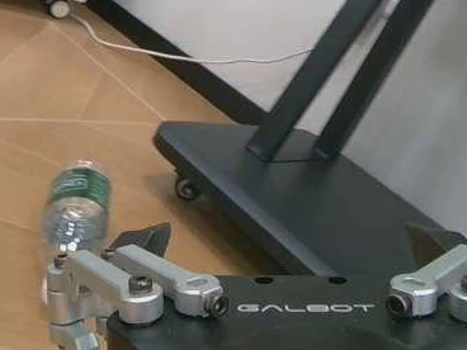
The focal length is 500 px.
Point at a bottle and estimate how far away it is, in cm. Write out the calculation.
Position in the image: (74, 198)
Endpoints: (46, 204), (109, 210)
Size in pixels = sqrt((109 - 46)**2 + (210 - 204)**2) = 63 px
Actual size ~ 5.6 cm
Depth = focal length * actual size / size in pixels = 500 * 5.6 / 63 = 44.4 cm
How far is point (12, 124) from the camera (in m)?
0.624
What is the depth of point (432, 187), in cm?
89.3
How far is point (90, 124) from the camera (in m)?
0.738
